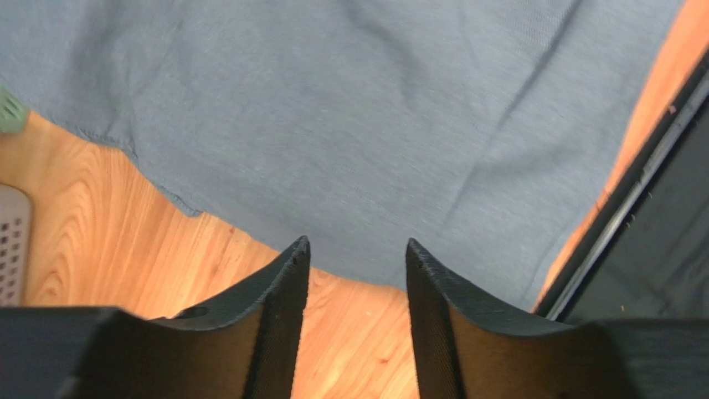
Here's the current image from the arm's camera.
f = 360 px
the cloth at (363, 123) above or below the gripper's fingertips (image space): above
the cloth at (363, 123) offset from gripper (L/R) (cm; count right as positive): 0.2
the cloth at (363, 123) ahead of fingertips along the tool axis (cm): 13.9
